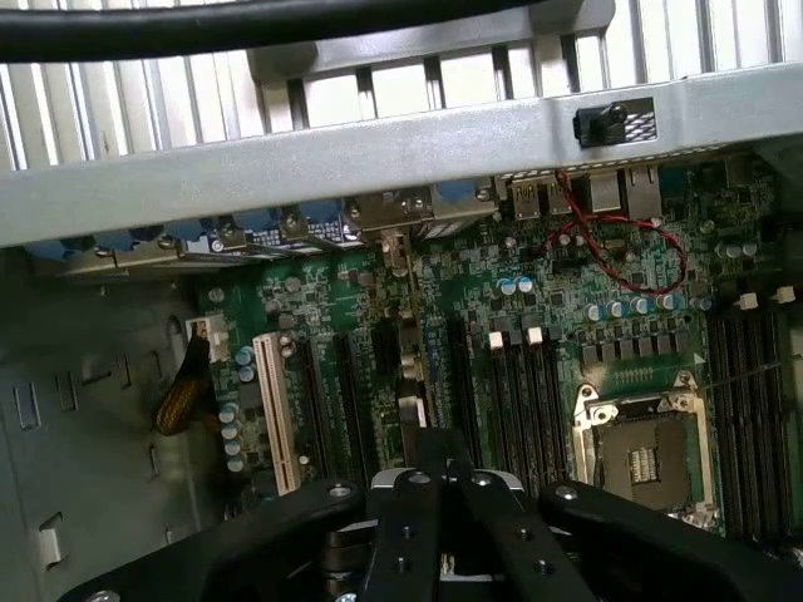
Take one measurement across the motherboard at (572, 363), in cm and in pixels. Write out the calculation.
True size ≈ 32.1 cm
Edges: (216, 395), (788, 345)
Apparent size = sqrt((788 - 216)^2 + (395 - 345)^2) = 574 px
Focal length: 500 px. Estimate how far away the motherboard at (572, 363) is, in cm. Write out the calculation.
Depth = focal length * true size / apparent size = 500 * 32.1 / 574 = 28.0 cm
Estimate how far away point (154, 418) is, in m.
0.223
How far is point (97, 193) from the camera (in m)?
0.113
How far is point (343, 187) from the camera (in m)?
0.115
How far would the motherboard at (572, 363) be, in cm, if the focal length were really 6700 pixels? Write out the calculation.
Depth = focal length * true size / apparent size = 6700 * 32.1 / 574 = 374.7 cm
